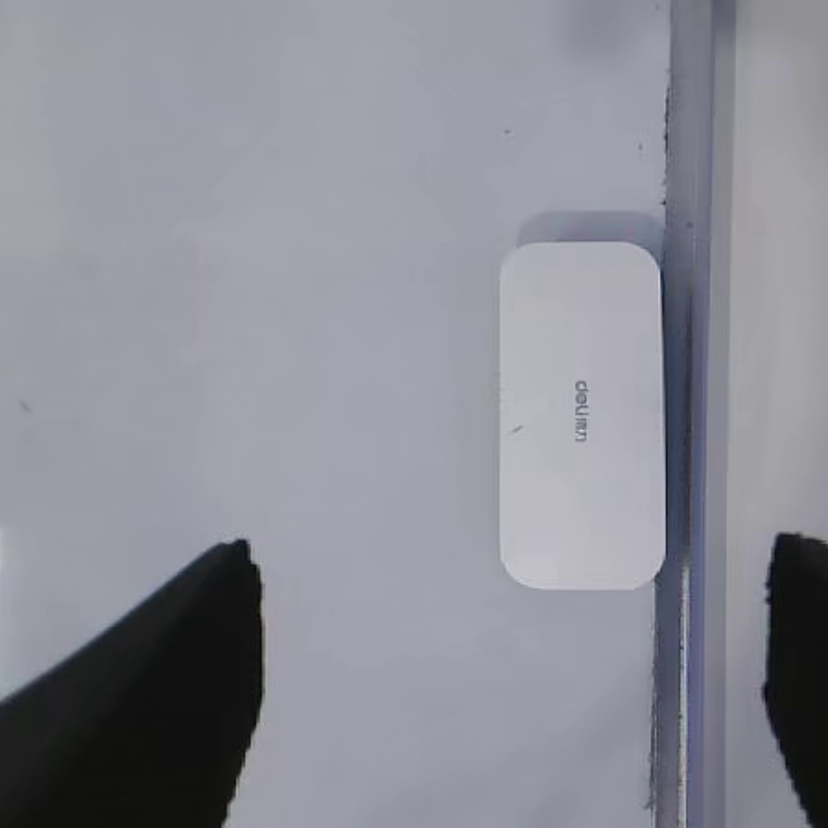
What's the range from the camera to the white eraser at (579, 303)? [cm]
37.5
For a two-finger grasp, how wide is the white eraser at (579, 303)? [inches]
2.6
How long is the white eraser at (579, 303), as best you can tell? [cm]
14.2
